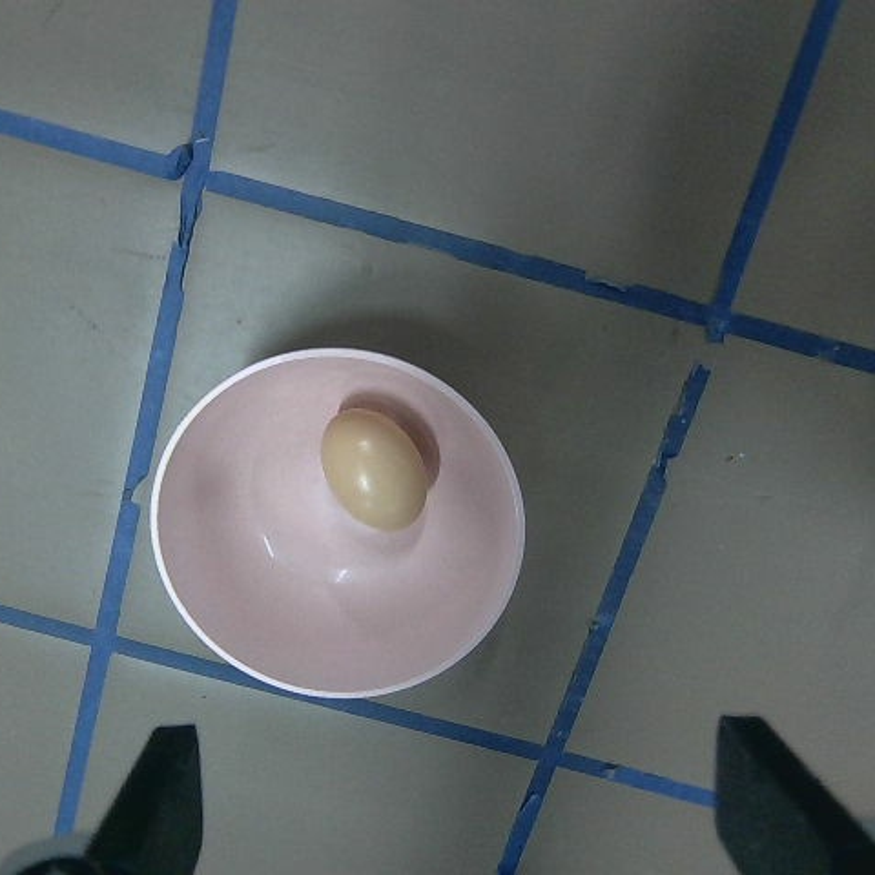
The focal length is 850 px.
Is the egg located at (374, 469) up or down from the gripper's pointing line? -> Up
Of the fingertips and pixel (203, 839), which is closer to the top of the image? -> The fingertips
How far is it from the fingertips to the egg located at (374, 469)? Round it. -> Roughly 21 cm
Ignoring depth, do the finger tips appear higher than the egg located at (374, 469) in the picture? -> No
